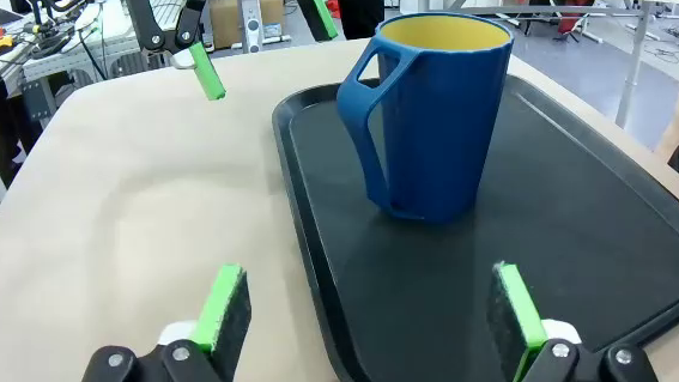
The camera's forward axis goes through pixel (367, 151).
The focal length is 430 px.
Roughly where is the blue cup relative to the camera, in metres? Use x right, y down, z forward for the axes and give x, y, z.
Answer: (0.036, -0.045, 0.206)
